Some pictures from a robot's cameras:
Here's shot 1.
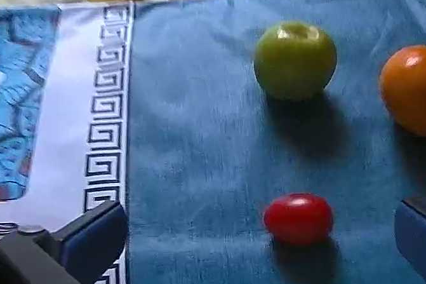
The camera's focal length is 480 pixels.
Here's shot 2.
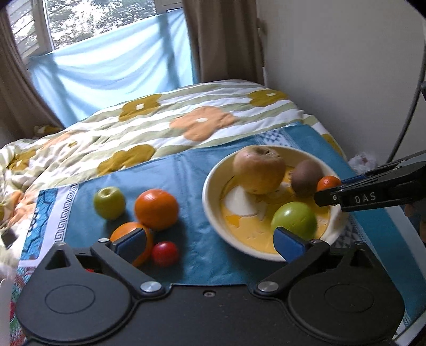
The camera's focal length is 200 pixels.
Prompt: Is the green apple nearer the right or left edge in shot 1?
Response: Right

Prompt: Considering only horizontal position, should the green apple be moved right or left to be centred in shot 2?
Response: Right

